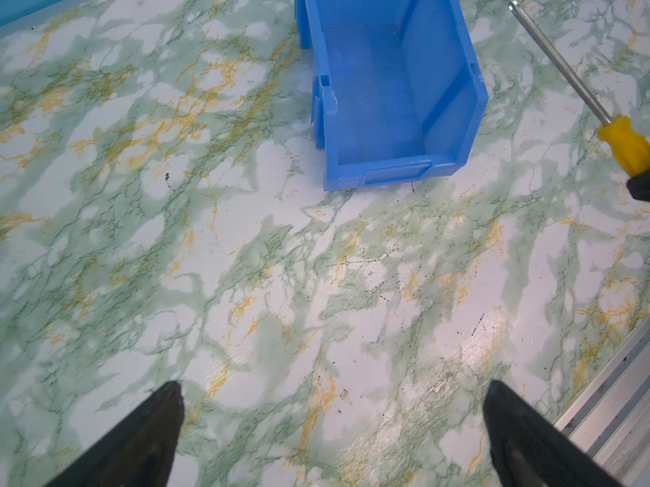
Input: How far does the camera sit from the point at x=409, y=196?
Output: Roughly 37.1 centimetres from the viewpoint.
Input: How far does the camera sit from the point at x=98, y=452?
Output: Roughly 7.0 centimetres from the viewpoint.
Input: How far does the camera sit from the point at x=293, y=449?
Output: Roughly 31.6 centimetres from the viewpoint.
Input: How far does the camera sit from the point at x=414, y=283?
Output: Roughly 35.3 centimetres from the viewpoint.
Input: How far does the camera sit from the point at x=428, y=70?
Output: Roughly 35.0 centimetres from the viewpoint.
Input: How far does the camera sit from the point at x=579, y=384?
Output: Roughly 35.1 centimetres from the viewpoint.
